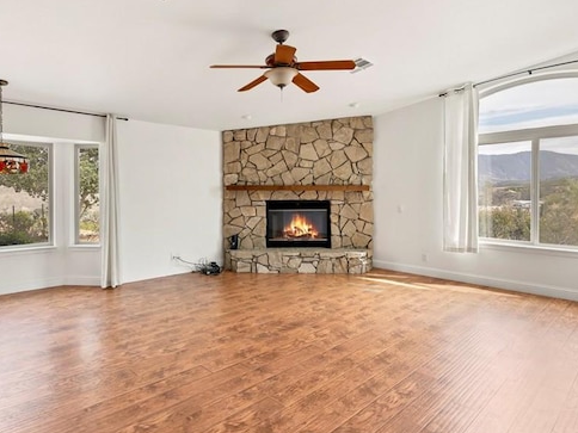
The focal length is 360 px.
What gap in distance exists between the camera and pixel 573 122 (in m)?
4.93

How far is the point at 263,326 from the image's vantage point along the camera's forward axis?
3727 millimetres

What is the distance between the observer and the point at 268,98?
500 cm

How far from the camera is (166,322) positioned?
3.78 m

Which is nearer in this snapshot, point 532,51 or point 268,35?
point 268,35

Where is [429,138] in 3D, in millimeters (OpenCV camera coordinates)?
(2274, -1267, 6193)

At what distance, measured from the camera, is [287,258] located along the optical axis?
652 cm

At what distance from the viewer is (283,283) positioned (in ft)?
18.7

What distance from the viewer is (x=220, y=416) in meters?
2.14

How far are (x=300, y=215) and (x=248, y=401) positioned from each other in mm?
4891

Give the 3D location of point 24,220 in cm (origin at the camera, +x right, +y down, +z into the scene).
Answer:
(-401, 5, 519)

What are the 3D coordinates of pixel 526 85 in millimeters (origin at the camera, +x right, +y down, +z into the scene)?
(3239, -1805, 5332)

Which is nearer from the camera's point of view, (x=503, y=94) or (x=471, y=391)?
(x=471, y=391)

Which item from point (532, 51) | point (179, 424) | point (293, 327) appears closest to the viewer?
point (179, 424)

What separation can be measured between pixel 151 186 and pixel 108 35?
3.27 metres

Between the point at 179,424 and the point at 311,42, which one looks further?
the point at 311,42

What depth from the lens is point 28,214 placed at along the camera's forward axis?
5218 mm

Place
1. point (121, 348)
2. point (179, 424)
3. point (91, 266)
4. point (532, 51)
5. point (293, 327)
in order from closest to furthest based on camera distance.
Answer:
1. point (179, 424)
2. point (121, 348)
3. point (293, 327)
4. point (532, 51)
5. point (91, 266)

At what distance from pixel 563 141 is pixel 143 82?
529 cm

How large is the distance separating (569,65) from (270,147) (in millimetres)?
4349

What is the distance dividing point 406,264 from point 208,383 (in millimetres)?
4818

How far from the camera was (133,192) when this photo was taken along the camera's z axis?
18.6 ft

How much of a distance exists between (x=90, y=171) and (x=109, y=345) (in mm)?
3410
